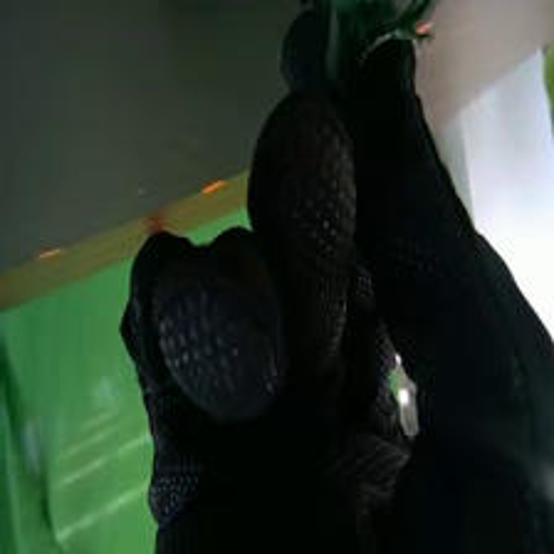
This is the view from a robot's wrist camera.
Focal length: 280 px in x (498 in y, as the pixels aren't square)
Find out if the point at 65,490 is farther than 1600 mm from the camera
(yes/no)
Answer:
No.
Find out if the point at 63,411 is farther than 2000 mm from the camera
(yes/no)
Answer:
No.
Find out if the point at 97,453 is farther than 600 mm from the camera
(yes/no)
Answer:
Yes.
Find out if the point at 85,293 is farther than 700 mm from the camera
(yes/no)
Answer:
Yes.
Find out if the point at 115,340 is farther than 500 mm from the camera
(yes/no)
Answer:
Yes.
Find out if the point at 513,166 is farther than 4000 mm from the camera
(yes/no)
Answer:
No.
